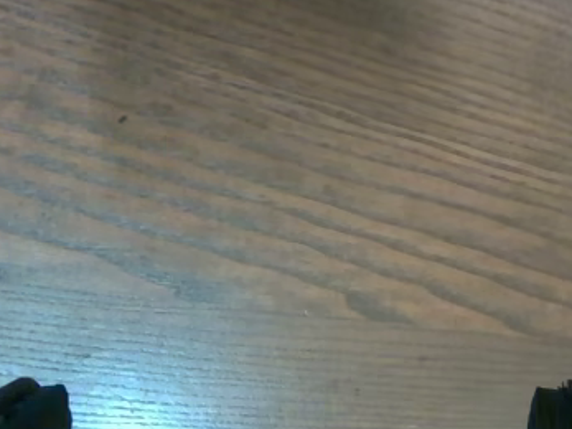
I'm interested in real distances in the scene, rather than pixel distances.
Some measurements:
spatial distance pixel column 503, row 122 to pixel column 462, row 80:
0.032 meters.
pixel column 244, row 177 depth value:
0.236 meters.
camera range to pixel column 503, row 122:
0.270 meters.
